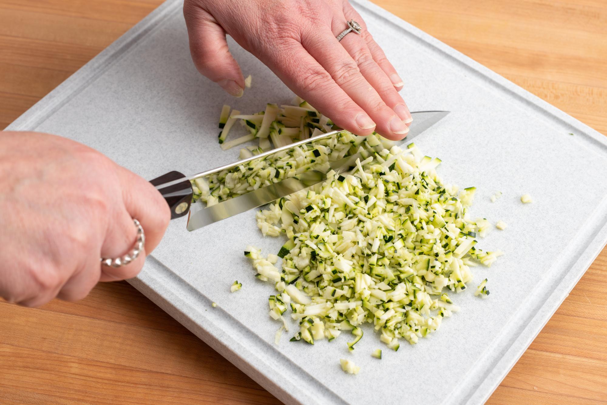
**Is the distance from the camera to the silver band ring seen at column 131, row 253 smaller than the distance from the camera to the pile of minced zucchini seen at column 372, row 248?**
yep

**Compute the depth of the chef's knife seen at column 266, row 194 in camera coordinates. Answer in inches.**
The depth is 21.6 in.

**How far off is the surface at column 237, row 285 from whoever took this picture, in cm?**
It's 52.8 cm away.

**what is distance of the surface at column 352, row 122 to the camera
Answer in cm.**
Estimated at 53.4 cm.

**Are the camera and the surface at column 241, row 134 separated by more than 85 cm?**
nope

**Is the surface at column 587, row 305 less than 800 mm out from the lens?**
yep

